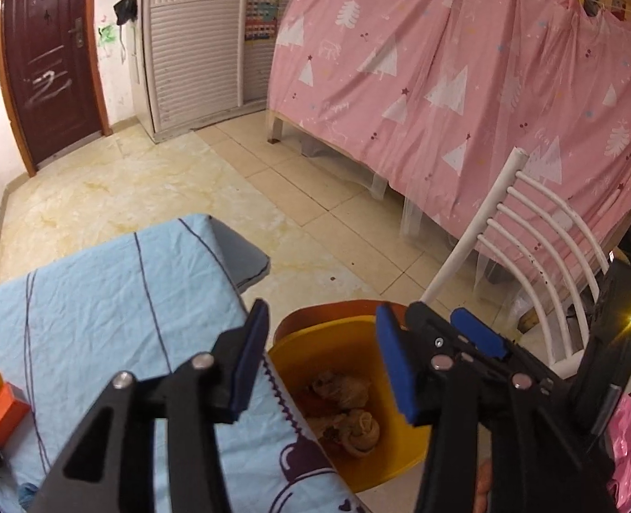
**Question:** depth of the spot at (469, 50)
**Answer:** Looks like 783 millimetres.

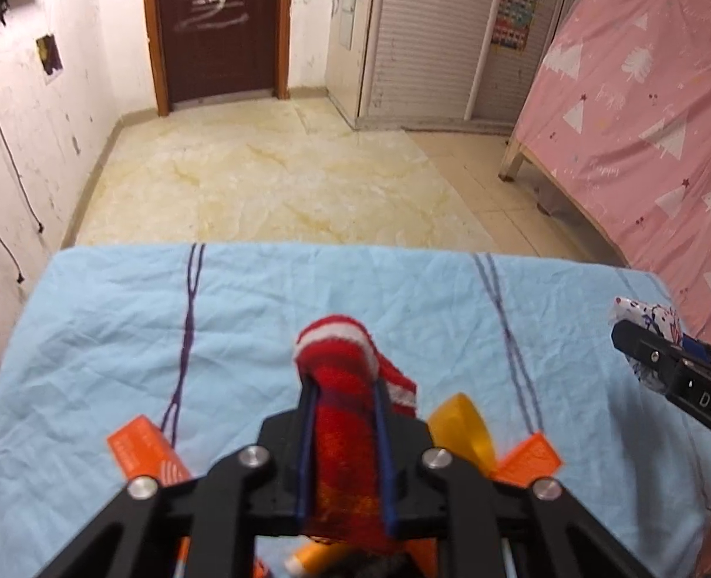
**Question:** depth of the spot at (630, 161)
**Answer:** Looks like 1085 millimetres.

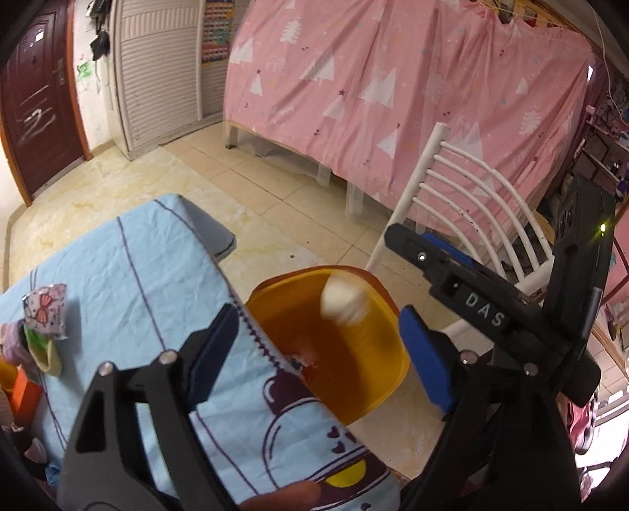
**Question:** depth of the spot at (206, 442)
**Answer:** Looks like 114 millimetres.

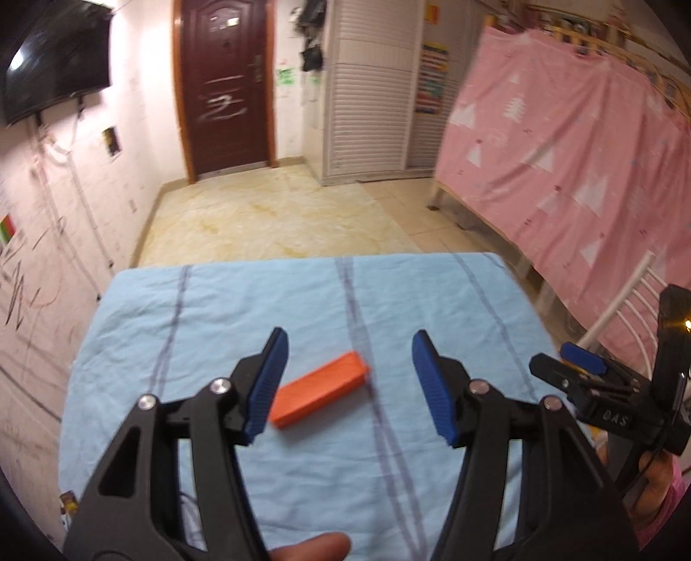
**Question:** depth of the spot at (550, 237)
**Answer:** Looks like 1094 millimetres.

